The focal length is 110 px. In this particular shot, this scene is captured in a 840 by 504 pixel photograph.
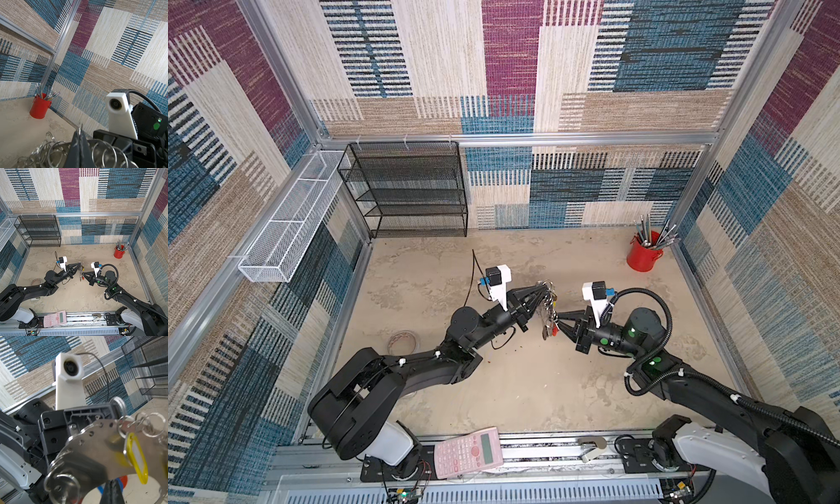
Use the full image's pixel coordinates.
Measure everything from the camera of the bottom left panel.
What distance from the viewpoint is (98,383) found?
73.3 centimetres

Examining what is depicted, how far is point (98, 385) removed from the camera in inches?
28.92

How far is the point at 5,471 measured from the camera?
410mm

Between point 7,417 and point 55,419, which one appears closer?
point 55,419

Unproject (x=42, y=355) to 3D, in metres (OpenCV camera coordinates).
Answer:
(-0.205, -0.320, 0.674)

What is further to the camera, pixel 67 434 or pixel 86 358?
pixel 86 358

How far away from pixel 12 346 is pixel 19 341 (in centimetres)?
4.3

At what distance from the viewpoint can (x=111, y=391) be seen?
753 mm

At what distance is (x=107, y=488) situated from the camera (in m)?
0.078

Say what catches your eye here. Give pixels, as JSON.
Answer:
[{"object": "keyring", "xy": [90, 455]}]

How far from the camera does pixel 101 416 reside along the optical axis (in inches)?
4.20

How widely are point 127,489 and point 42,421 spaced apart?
334 mm

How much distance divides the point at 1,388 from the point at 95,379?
48.3 centimetres

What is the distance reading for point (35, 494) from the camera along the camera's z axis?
0.410 metres

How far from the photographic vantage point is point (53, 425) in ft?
0.486

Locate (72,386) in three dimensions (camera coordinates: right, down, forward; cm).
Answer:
(-1.4, -4.6, 17.3)

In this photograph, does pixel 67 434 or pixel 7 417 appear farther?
pixel 7 417

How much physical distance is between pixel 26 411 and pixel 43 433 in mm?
95
